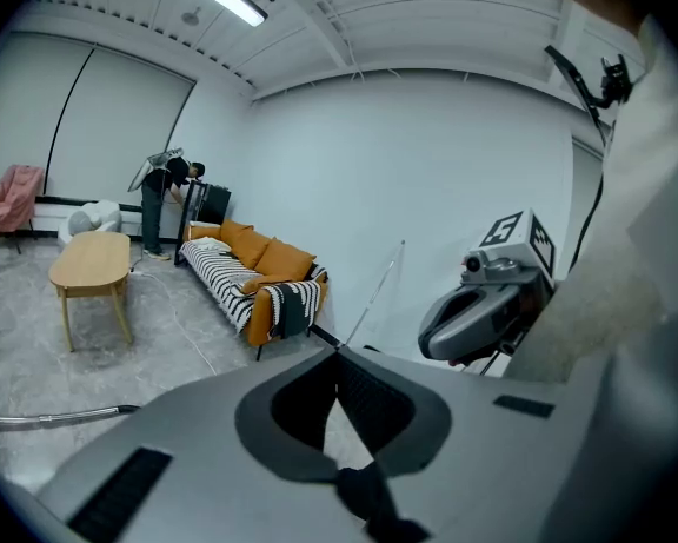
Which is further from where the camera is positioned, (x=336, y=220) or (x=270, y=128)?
(x=270, y=128)

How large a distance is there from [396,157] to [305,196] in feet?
3.012

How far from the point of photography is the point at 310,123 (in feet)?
5.346

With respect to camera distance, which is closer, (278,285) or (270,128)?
(278,285)

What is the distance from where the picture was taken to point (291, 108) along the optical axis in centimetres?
177.0

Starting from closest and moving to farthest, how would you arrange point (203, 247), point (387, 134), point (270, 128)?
point (387, 134)
point (203, 247)
point (270, 128)

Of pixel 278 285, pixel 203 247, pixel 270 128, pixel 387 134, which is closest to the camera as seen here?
pixel 278 285

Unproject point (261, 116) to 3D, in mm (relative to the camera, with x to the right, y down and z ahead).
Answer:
(-1169, -2390, 2057)

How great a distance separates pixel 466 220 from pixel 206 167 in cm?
320.5

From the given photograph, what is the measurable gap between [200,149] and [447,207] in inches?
124.13

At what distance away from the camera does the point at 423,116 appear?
3.624 feet

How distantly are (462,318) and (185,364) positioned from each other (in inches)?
51.90

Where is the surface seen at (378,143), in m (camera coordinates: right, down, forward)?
(0.345, -1.089, 1.302)

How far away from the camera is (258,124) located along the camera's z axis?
2.089 metres

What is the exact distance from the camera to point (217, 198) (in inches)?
78.27

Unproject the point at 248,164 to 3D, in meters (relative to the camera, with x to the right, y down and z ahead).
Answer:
(-1.289, -1.541, 2.149)

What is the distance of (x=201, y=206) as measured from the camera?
1.845 m

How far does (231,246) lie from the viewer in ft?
5.788

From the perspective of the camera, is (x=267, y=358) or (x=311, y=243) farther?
(x=311, y=243)

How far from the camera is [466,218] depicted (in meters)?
1.050

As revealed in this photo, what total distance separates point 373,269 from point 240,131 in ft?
9.734

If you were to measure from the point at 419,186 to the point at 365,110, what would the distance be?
0.976 meters

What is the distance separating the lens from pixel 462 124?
0.976 m
